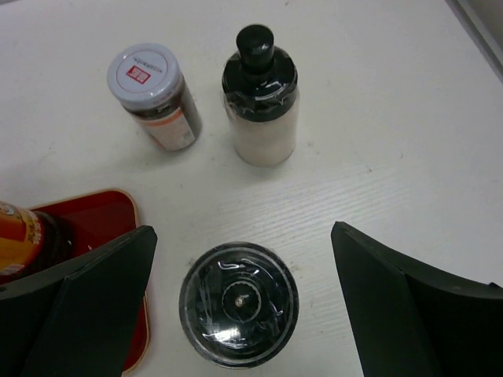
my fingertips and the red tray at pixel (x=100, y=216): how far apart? about 225 millimeters
